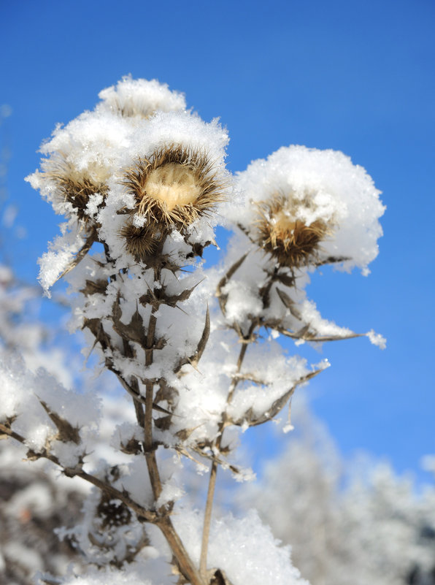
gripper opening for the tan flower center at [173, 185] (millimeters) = 17
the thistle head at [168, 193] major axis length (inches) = 1.4
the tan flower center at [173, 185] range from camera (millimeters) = 240
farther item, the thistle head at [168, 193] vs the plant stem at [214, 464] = plant stem
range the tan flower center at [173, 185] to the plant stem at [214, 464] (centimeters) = 12.0
